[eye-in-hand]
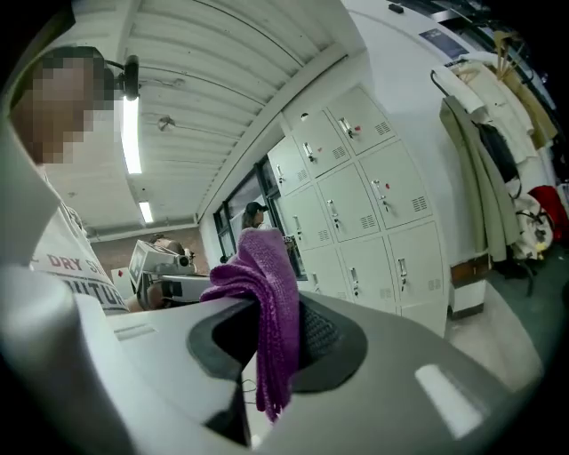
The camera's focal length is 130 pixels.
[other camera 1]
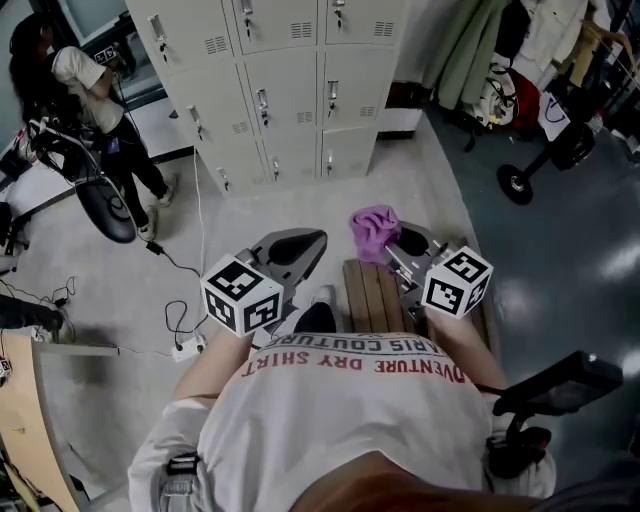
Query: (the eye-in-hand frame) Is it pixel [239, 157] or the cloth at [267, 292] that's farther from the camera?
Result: pixel [239, 157]
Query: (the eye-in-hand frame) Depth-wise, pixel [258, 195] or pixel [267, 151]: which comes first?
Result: pixel [267, 151]
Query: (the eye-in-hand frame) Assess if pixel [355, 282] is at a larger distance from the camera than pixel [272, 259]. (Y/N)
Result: Y
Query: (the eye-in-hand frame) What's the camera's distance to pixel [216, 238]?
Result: 4.01 meters
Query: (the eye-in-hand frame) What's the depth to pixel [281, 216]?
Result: 2.28 meters
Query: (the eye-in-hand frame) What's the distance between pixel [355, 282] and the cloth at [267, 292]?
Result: 0.92 meters
